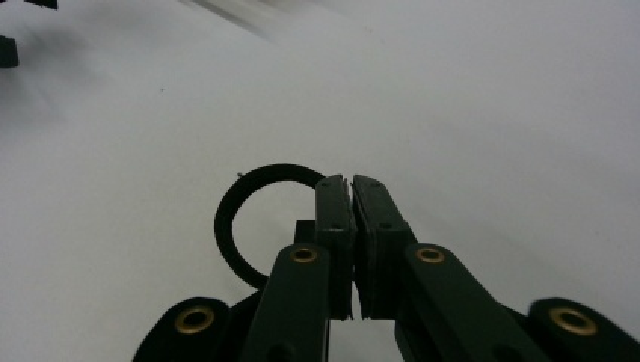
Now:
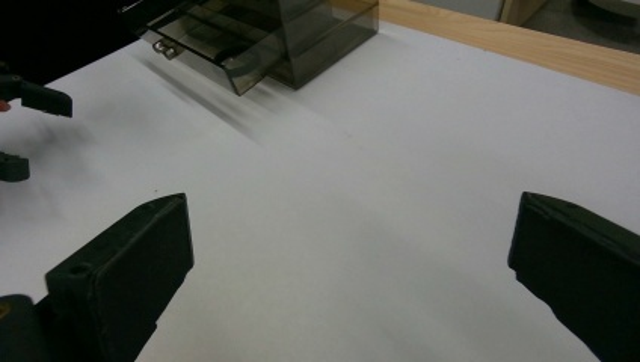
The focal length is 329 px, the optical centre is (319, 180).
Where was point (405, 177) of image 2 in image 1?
[431, 69]
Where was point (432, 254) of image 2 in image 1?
[463, 138]
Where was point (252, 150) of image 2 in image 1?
[265, 48]
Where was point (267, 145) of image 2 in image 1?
[281, 43]
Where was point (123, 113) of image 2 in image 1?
[117, 17]
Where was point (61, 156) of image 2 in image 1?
[53, 59]
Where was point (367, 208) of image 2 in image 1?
[393, 99]
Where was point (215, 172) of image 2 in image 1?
[226, 70]
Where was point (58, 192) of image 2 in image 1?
[55, 94]
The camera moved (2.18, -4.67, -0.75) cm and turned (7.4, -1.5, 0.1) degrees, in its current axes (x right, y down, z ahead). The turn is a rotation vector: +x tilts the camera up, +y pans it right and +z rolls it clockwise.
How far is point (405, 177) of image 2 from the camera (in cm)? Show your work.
Same point in image 1: (431, 69)
Lens distortion: small
Corrected for the turn = (431, 69) rotated by (-7.4, 1.5, -0.1) degrees = (437, 114)
Disparity in y = 114 - 177 = -63 px
Pixels from centre = 114 - 180 = -66 px
Depth = (focal length * move down - pixels from centre * move ahead) / disparity = (329 * (-4.67) - (-66) * (-0.75)) / (-63) = (-1536.43 - 49.5) / (-63) = -1585.93 / (-63) = 25.2 cm
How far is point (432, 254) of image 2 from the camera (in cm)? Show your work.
Same point in image 1: (463, 138)
Lens distortion: small
Corrected for the turn = (463, 138) rotated by (-7.4, 1.5, -0.1) degrees = (472, 180)
Disparity in y = 180 - 254 = -74 px
Pixels from centre = 180 - 180 = 0 px
Depth = (focal length * move down - pixels from centre * move ahead) / disparity = (329 * (-4.67) - 0 * (-0.75)) / (-74) = (-1536.43 - 0) / (-74) = -1536.43 / (-74) = 20.8 cm
